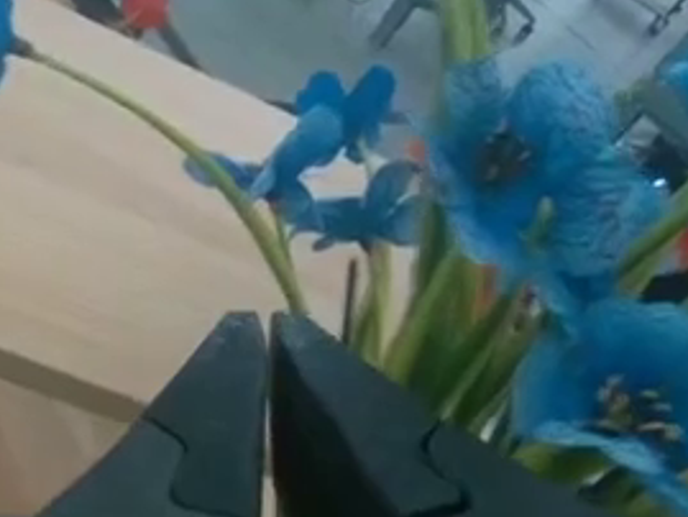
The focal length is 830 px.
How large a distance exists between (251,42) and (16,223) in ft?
9.182

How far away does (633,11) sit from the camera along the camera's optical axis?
399.5cm

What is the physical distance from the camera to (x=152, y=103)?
0.345m

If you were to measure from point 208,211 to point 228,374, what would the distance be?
230mm

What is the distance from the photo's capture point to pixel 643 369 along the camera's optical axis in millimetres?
126

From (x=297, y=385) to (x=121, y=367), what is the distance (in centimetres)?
15.5

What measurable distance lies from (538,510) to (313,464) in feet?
0.076

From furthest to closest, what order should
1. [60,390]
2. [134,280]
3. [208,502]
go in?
[134,280] > [60,390] > [208,502]

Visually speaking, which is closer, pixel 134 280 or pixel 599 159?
pixel 599 159

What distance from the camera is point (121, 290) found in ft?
0.828

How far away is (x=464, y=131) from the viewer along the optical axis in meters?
0.124

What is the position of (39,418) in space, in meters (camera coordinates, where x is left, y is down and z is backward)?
(0.142, 0.075, -0.372)

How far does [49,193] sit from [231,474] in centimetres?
22.1

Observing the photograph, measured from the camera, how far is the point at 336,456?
0.075 m

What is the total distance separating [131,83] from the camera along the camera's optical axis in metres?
0.348

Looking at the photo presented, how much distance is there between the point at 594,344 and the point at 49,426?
0.308 meters

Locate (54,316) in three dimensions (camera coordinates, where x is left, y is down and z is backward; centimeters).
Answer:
(8.3, 1.7, -22.8)

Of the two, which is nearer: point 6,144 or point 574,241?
point 574,241

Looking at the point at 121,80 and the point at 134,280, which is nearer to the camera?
the point at 134,280

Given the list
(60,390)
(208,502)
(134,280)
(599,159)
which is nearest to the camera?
(208,502)

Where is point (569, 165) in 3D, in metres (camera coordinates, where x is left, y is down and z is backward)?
(-0.030, -0.013, -0.121)

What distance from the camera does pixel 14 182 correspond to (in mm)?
257

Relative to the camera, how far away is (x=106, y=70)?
1.122ft
